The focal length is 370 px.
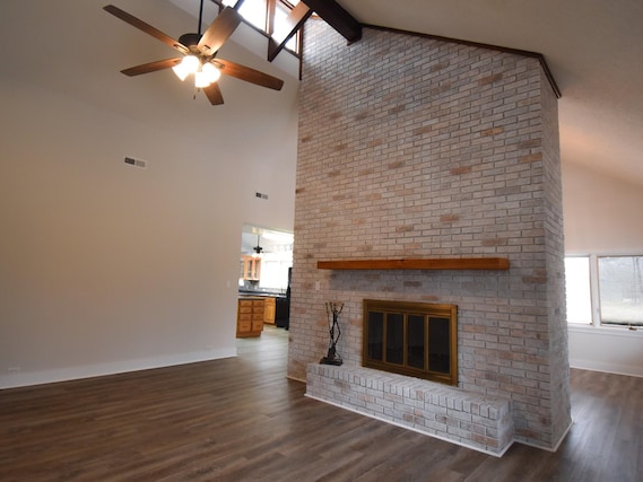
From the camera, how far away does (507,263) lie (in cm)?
320

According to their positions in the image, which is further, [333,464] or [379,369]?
[379,369]

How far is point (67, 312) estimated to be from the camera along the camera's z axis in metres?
4.41

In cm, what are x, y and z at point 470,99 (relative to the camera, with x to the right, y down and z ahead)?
(148, -140, 368)

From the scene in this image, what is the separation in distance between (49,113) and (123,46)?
1.26m

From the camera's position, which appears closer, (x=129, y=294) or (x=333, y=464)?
(x=333, y=464)

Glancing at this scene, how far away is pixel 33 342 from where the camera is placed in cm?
413

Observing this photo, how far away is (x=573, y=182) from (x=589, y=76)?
3868 millimetres

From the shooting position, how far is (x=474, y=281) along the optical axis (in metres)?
3.47

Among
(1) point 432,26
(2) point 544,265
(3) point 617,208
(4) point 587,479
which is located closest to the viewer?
(4) point 587,479

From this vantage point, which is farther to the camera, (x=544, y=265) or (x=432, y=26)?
(x=432, y=26)

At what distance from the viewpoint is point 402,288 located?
395 centimetres

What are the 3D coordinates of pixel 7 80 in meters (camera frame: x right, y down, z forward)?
(-3.51, -1.79, 4.03)

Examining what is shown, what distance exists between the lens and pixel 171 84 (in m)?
4.73

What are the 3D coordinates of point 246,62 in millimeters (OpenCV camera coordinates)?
(-989, -2362, 4844)

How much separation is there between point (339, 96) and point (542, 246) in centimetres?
313

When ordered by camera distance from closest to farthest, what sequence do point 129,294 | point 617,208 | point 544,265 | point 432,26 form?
point 544,265 < point 432,26 < point 129,294 < point 617,208

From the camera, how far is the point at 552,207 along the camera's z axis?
3.36 meters

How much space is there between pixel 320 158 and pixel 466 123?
1950 millimetres

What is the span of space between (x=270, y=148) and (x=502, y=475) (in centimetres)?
567

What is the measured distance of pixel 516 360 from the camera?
10.4 feet

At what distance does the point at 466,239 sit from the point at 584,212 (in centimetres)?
420

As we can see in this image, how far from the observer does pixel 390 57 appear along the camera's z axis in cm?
442
